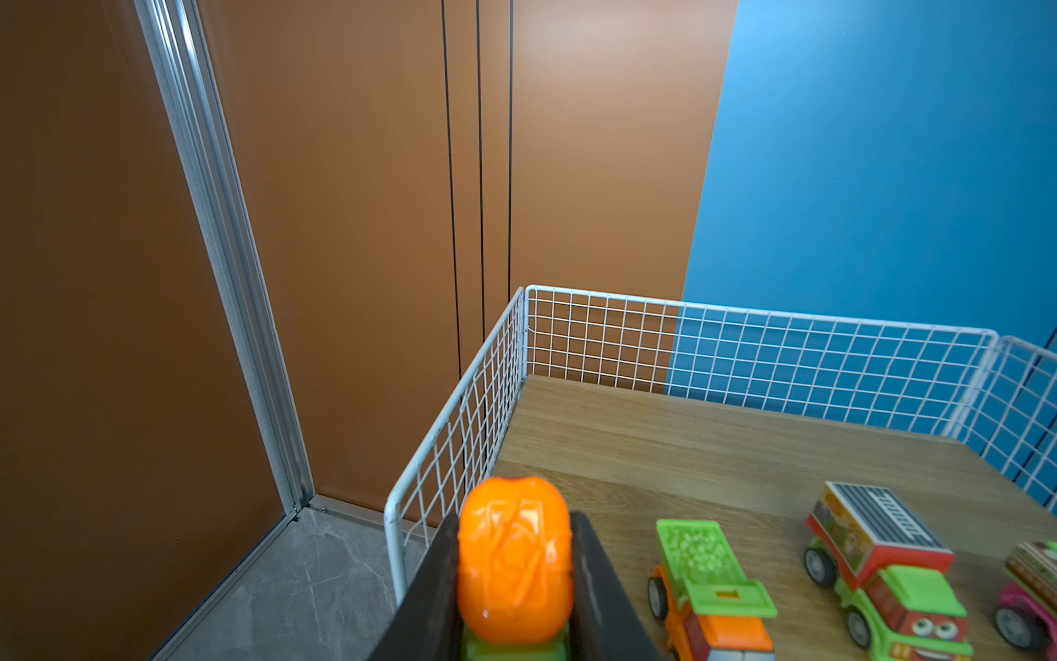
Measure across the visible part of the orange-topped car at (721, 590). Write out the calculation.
Physical size ≈ 4.1 cm
Edges: (647, 590), (765, 590)
Size in pixels = 765 - 647 = 118 px
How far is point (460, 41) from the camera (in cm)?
38.2
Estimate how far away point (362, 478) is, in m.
0.679
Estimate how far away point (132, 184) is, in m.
0.432
